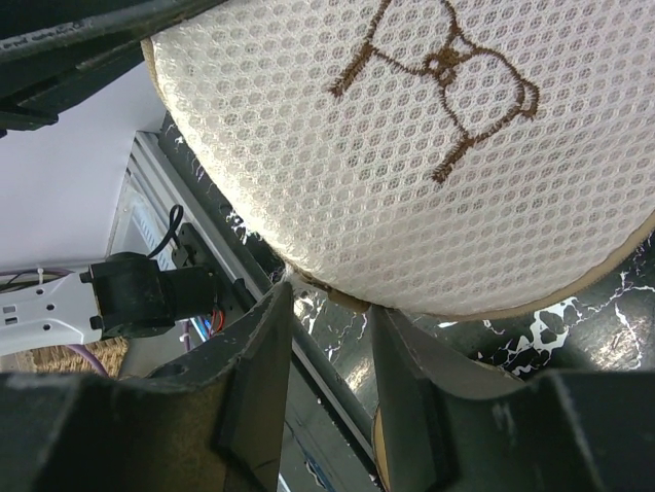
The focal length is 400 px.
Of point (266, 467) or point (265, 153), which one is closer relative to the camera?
point (266, 467)

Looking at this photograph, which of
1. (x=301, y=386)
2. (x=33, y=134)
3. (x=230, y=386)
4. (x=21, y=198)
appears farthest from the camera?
(x=21, y=198)

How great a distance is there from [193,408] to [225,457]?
0.017 meters

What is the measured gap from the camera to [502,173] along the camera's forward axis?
10.8 centimetres

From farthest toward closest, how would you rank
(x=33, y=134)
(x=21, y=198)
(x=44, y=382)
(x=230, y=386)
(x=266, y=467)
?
(x=21, y=198), (x=33, y=134), (x=266, y=467), (x=230, y=386), (x=44, y=382)

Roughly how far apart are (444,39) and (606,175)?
0.056m

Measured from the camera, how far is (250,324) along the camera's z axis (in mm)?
97

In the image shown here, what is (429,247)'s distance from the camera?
11.5 cm

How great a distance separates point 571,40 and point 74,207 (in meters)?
0.759

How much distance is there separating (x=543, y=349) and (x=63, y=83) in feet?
0.940

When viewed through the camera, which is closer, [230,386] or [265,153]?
[230,386]

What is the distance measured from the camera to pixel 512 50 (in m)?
0.102

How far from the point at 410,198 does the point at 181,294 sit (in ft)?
1.343

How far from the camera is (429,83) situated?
105mm

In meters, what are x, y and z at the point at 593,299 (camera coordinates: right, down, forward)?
(0.163, 0.032, 0.241)

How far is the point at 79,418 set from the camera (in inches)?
1.23

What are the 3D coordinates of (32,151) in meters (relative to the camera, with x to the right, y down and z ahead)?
(-0.425, -0.136, 0.580)

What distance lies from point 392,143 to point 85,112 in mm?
622

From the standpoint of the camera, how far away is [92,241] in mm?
752

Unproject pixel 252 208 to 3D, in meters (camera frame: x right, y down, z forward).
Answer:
(-0.022, -0.011, 0.119)

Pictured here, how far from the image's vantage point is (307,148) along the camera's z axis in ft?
0.369

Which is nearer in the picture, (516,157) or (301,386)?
(516,157)

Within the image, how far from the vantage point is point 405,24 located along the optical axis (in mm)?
105
